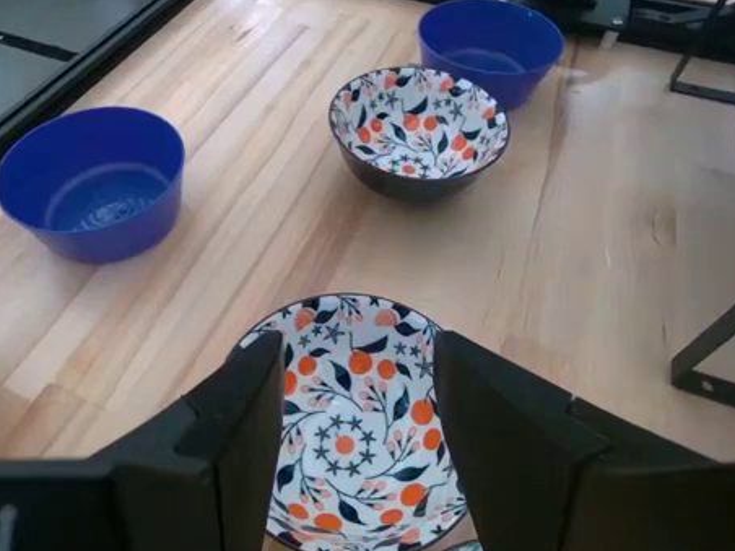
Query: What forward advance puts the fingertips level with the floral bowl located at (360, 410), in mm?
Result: 135 mm.
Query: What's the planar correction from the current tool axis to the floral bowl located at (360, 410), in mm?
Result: 13 mm to the right, 107 mm down.
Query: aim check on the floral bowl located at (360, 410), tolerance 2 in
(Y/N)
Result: N
